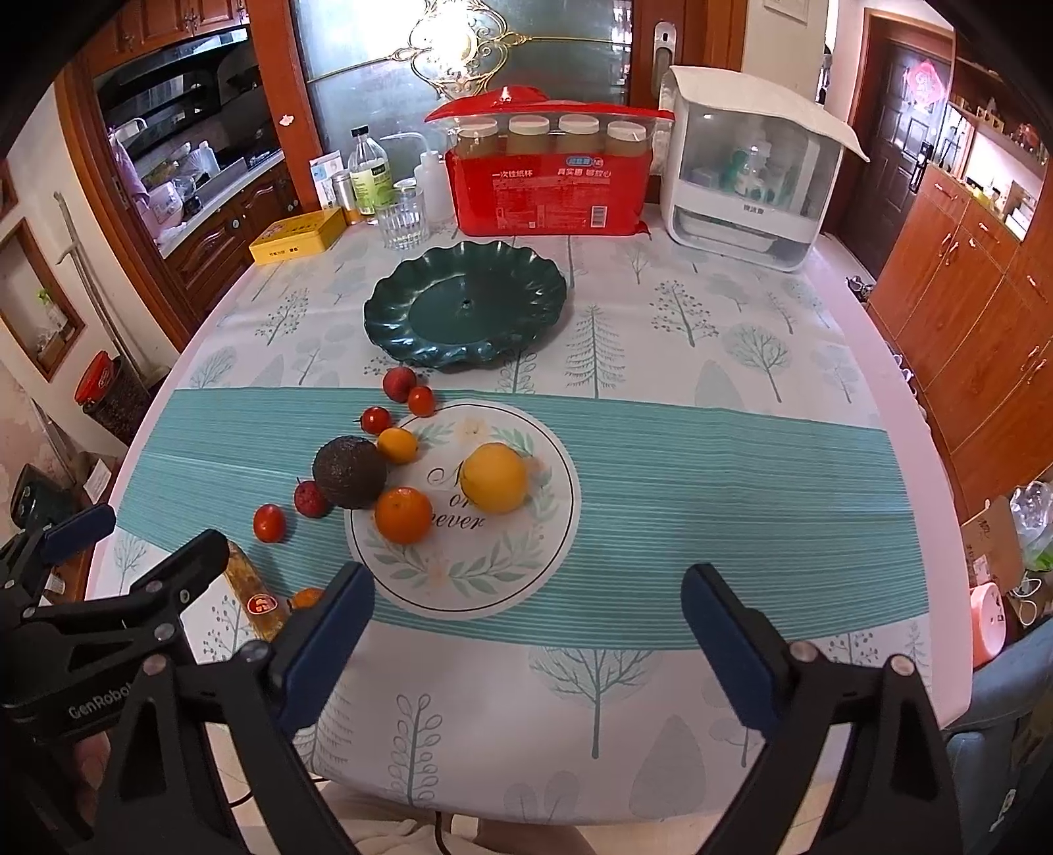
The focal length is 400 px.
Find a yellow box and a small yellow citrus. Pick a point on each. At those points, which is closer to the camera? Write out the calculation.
Yellow box: pixel (297, 235), depth ≈ 55.4 cm
Small yellow citrus: pixel (491, 479), depth ≈ 29.3 cm
Comparison: 29.3 < 55.4
Closer to the camera: small yellow citrus
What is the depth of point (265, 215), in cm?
131.1
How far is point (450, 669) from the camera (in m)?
0.260
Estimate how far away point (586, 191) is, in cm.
48.1
